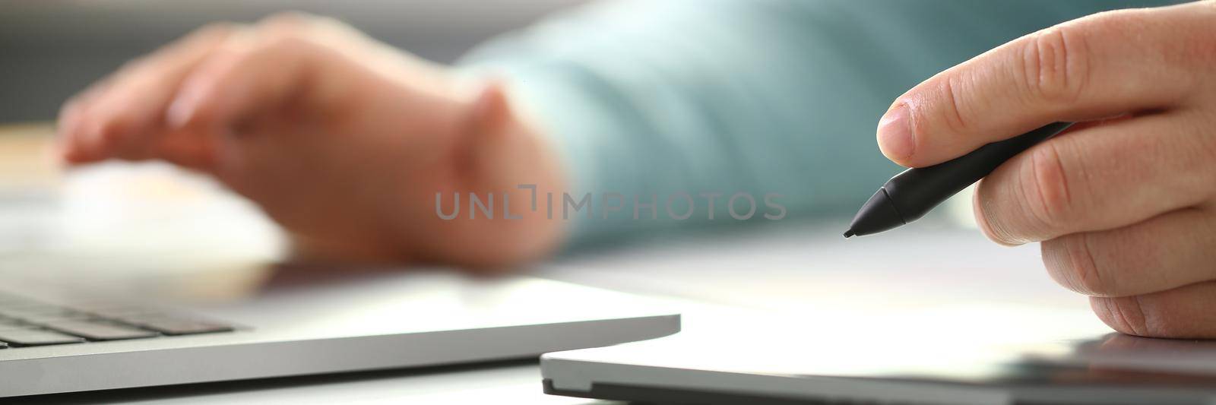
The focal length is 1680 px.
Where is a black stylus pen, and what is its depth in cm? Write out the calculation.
Pixel: (939, 184)
Edges: (844, 232), (1070, 123)
Apparent size = √((1070 - 844)² + (232 - 123)²) = 251 px
Physical size ≈ 5.8 cm
Depth = focal length × physical size / apparent size = 1680 × 5.8 / 251 = 38.8 cm
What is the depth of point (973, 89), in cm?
38.4
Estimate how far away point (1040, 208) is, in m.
0.390
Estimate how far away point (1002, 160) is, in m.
0.398
